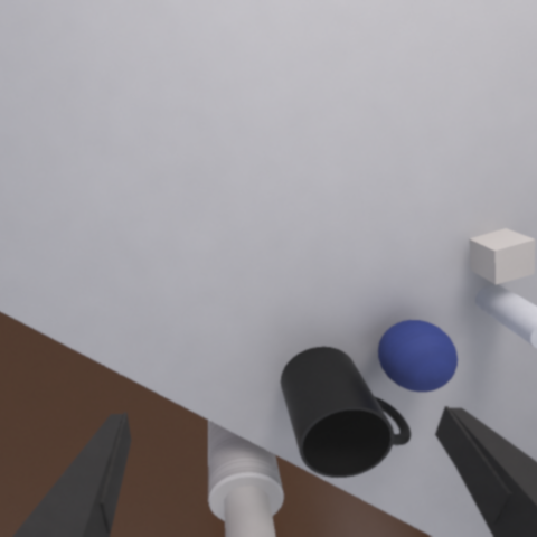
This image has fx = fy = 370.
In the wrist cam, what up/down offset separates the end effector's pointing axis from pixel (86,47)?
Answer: Up by 0.124 m.
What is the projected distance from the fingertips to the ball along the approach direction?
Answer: 0.167 m.
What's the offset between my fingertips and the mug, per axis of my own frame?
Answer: Right by 0.107 m, down by 0.217 m, forward by 0.175 m.
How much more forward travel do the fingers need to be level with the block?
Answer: 0.199 m.
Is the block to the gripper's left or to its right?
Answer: Right.
